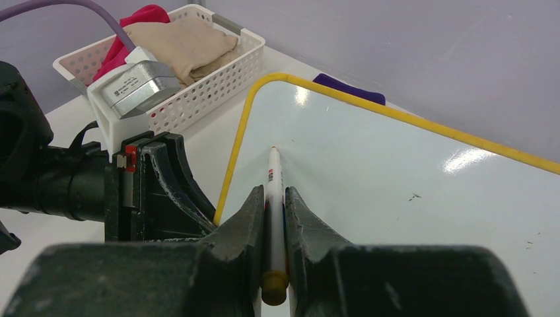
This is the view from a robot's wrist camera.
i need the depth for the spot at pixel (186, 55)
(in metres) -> 0.446
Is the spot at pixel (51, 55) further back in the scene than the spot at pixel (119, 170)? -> yes
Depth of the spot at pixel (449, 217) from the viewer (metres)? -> 0.185
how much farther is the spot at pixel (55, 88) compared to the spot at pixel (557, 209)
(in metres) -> 0.369
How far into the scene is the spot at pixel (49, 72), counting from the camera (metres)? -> 0.513
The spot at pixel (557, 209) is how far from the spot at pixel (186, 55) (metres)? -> 0.458
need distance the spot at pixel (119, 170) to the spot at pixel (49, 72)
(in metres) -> 0.459
